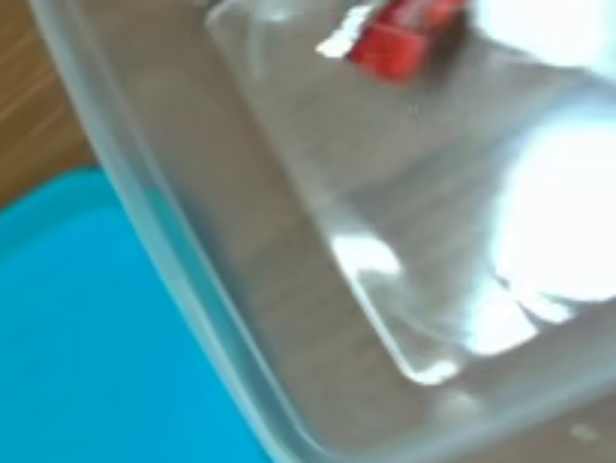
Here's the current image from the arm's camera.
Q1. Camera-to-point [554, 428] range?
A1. roughly 33.3 cm

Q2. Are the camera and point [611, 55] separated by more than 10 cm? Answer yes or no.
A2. yes

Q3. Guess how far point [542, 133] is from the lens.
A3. roughly 33.5 cm

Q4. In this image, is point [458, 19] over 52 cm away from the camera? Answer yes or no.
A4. no

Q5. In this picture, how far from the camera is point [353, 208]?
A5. roughly 35.6 cm

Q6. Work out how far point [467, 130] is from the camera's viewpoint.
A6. roughly 34.3 cm

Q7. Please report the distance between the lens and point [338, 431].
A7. roughly 35.6 cm

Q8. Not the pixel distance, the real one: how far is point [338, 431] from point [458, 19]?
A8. roughly 14.6 cm

